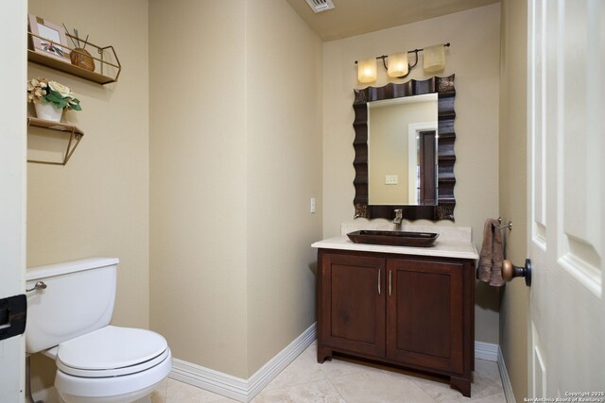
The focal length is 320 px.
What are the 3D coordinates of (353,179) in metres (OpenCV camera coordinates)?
(0.44, -0.19, 2.81)

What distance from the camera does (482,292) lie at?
2.41m

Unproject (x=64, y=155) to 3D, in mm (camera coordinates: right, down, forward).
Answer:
(-1341, -261, 1825)

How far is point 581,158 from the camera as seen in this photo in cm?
43

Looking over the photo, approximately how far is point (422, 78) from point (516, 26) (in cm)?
95

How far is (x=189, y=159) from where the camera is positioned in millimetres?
2125

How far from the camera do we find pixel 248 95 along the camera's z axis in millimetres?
1952

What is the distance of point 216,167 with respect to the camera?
2.03 metres

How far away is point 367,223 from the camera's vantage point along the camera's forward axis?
2748 mm

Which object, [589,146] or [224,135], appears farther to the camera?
[224,135]

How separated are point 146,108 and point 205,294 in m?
1.36

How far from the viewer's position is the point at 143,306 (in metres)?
2.26

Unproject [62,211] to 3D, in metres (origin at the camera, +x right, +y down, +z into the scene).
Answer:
(-1.34, 0.06, 1.81)

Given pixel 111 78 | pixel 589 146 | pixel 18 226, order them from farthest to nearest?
1. pixel 111 78
2. pixel 18 226
3. pixel 589 146

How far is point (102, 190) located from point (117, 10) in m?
1.16

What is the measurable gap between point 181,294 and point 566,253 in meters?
2.14

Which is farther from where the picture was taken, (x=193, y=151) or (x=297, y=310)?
(x=297, y=310)

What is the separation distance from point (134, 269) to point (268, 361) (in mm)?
1094

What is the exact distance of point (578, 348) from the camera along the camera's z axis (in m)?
0.44

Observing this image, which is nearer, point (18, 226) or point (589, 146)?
point (589, 146)

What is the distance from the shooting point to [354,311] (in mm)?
2211

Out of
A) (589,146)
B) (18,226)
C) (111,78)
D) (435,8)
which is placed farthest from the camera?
(435,8)

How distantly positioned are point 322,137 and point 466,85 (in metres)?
1.19
